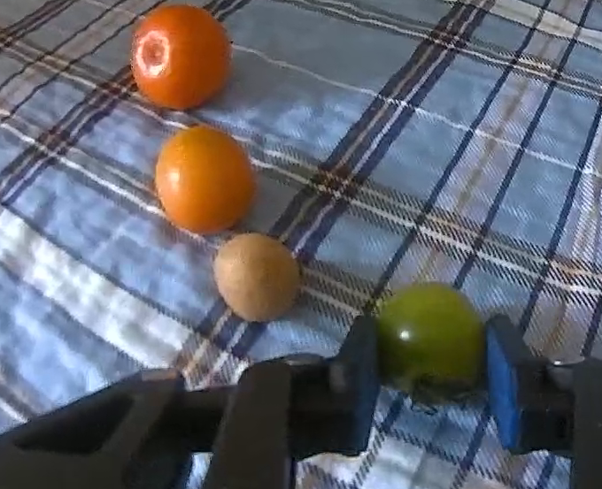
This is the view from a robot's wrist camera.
Question: What margin of depth does the point at x=71, y=347 have over the point at x=363, y=350? I need it in centimeters.
Answer: about 6.3 cm

Question: What margin of depth does the point at x=474, y=103 have over the point at x=161, y=180? I need it in centimeters.
Answer: about 4.3 cm

Question: What margin of depth does the point at x=184, y=248 have over the point at x=581, y=348? I need it in centimeters.
Answer: about 3.3 cm

Question: Give the depth of the point at x=0, y=214 relative to the camera. I need it in centimeters.
Answer: about 21.3 cm

